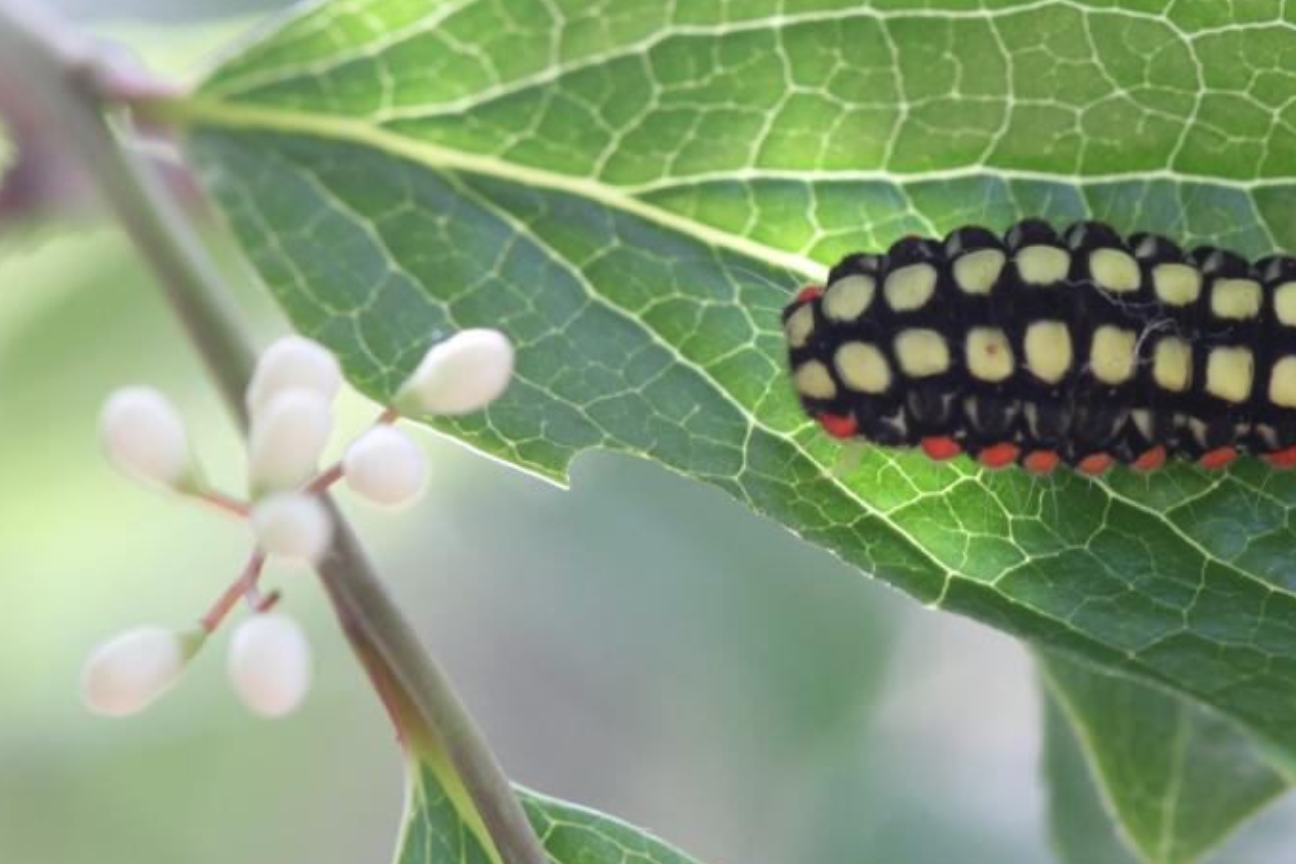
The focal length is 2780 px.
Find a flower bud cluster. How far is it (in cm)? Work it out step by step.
Pixel: (278, 503)
Endpoints: (94, 710), (467, 329)
Apparent size = sqrt((467 - 94)^2 + (710 - 329)^2) = 533 px
Real size: about 1.7 cm
Depth = focal length * real size / apparent size = 2780 * 1.7 / 533 = 8.9 cm
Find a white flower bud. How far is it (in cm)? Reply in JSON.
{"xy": [457, 375], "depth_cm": 9.3}
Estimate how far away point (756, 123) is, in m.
0.101
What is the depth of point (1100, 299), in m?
0.100
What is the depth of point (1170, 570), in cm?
9.6
